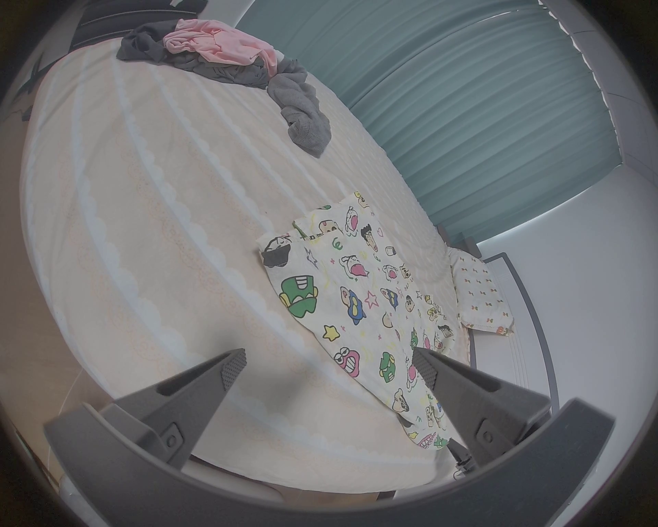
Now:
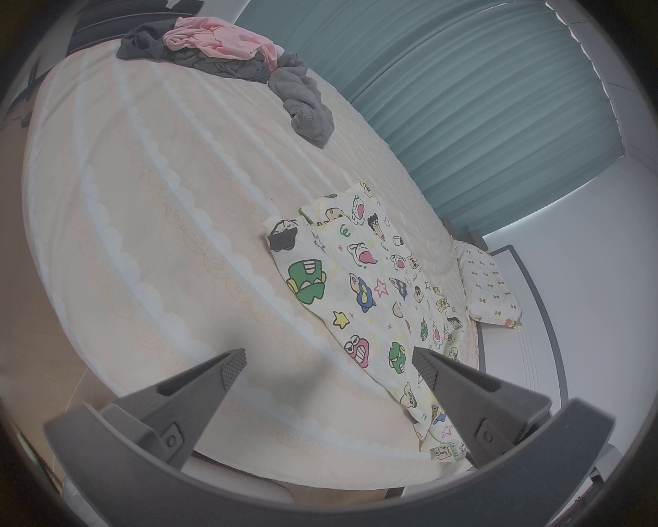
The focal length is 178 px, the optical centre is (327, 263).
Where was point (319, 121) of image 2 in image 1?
[316, 131]
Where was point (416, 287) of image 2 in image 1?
[408, 297]
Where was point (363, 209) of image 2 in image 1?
[356, 220]
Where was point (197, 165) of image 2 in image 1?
[193, 178]
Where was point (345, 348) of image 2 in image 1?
[335, 359]
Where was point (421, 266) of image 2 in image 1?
[413, 275]
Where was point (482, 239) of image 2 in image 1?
[476, 246]
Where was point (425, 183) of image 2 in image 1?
[420, 190]
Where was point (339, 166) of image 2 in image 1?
[334, 176]
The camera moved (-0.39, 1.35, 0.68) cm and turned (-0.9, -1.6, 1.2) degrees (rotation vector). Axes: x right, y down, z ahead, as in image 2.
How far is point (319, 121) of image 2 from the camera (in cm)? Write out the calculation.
In image 1: (316, 131)
Lens distortion: too large to triangulate
Estimated depth ~ 30.6 cm
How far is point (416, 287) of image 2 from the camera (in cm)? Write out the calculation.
In image 1: (408, 297)
Lens distortion: small
Without the rotation = (408, 297) rotated by (0.9, 1.6, -1.2) degrees = (415, 293)
Parallax in y = 293 - 287 = 6 px, too small to triangulate
Estimated depth ~ 39.4 cm
